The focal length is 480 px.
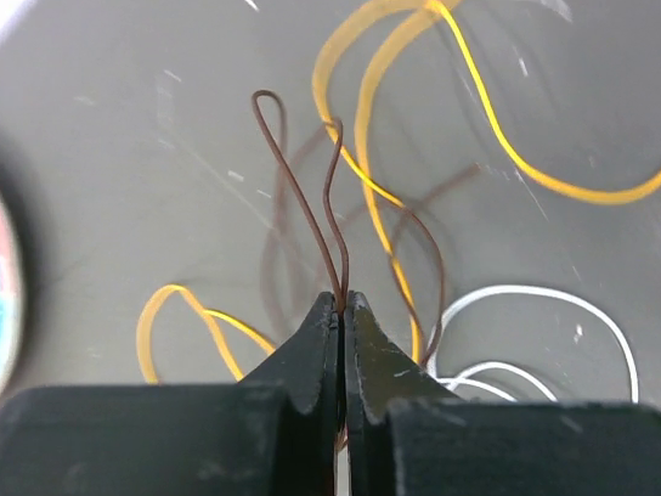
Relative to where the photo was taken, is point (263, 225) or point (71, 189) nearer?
point (263, 225)

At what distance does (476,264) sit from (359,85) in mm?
96

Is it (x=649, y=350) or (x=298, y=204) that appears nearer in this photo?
(x=649, y=350)

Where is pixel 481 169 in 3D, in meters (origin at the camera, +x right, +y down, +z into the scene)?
(0.062, -0.032, 0.194)

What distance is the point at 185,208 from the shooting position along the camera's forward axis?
273 mm

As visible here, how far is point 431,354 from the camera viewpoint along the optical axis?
0.21 meters

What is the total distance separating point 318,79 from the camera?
226 mm

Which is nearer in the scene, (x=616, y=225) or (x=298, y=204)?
(x=616, y=225)

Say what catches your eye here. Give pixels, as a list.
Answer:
- white cable (560, 296)
- thin brown cable (298, 192)

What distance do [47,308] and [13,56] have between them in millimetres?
183

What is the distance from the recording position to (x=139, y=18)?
0.28 m

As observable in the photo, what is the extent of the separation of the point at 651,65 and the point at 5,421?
203mm

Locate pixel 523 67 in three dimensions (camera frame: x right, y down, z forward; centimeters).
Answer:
(7.6, -7.1, 18.3)

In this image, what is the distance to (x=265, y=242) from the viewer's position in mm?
249

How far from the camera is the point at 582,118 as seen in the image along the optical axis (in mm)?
174

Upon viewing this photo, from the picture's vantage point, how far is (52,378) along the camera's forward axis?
1.153 ft

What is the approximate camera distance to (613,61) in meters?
0.17

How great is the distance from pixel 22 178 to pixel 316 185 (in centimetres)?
25.0
